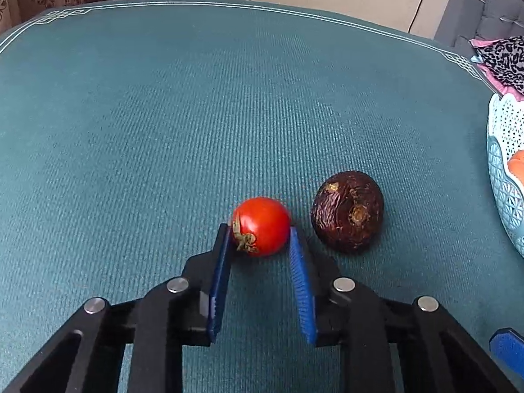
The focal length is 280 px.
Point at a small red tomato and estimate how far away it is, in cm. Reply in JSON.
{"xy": [261, 224], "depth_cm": 11.8}
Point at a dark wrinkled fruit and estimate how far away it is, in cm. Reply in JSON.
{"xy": [348, 218], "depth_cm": 12.3}
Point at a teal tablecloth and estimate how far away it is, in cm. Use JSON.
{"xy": [172, 120], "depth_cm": 17.6}
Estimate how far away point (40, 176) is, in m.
0.13
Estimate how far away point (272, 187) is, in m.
0.16
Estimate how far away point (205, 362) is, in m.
0.09
